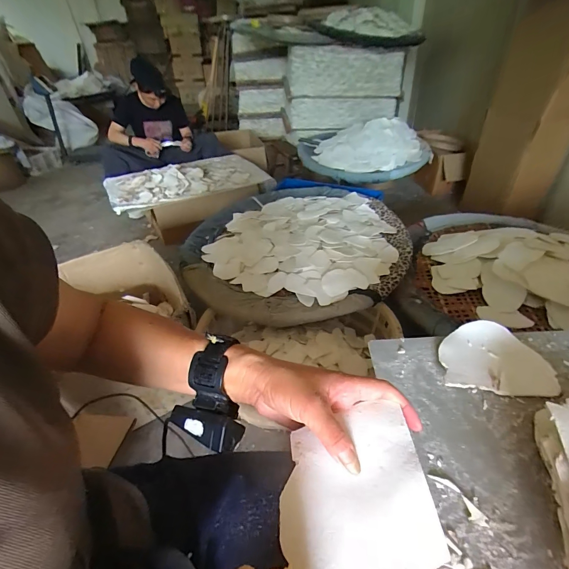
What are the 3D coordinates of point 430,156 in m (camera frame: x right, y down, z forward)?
(0.907, -0.799, 2.011)

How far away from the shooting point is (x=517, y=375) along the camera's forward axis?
45.2 cm

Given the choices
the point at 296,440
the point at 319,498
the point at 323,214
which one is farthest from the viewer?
the point at 323,214

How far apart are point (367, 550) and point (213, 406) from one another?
0.547ft

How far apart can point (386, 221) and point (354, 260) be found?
366mm

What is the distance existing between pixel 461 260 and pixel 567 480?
0.89m

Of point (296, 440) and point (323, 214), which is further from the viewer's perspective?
point (323, 214)

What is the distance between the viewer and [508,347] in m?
0.49

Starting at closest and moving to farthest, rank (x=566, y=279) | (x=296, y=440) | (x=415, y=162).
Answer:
(x=296, y=440)
(x=566, y=279)
(x=415, y=162)

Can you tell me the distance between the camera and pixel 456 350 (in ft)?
1.62

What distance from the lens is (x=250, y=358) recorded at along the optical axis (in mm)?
299

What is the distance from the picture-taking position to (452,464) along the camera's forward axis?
37.9cm

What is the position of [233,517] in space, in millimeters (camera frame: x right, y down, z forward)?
(-58, 269, 374)

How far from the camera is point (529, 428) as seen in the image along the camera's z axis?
399 millimetres

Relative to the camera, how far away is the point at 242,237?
1343mm

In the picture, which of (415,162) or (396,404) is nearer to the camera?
(396,404)

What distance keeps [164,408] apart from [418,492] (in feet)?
3.12

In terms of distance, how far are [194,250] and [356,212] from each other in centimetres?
70.9

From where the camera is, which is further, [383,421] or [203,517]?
[203,517]

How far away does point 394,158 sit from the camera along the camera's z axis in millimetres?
2087

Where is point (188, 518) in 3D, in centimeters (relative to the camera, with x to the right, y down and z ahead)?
(-10.7, 26.1, 36.4)

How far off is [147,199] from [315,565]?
77.72 inches

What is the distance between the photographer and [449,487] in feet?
1.18
